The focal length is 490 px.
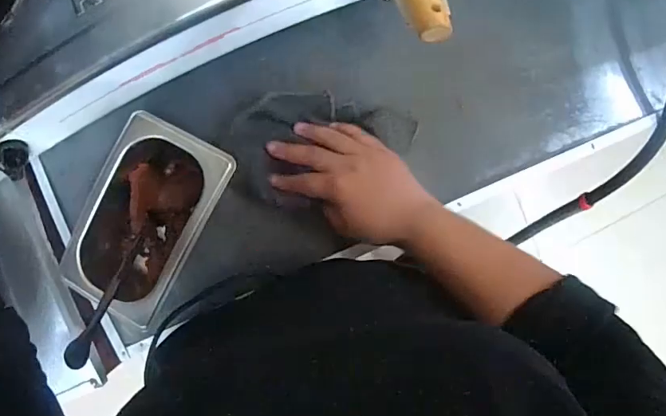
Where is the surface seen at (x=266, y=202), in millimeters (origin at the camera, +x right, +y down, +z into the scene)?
(-66, -5, 486)

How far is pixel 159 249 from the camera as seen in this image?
511mm

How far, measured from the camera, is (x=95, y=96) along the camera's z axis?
44.6 centimetres

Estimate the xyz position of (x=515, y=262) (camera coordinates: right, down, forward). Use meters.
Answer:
(0.160, 0.043, 0.410)

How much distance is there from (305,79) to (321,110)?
1.54 inches

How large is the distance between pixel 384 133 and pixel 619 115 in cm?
30.0

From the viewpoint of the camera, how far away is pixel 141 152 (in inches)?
18.64

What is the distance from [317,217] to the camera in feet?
1.576

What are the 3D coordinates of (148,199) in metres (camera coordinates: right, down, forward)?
(-0.181, -0.012, 0.466)

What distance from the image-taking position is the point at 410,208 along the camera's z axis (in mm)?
427

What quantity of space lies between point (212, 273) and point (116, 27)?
0.847 ft

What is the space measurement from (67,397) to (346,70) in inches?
19.43

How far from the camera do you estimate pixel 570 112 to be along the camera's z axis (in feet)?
1.719

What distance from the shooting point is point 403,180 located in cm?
44.7

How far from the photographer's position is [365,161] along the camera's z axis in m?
0.454

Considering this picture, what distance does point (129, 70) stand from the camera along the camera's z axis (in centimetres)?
43.1
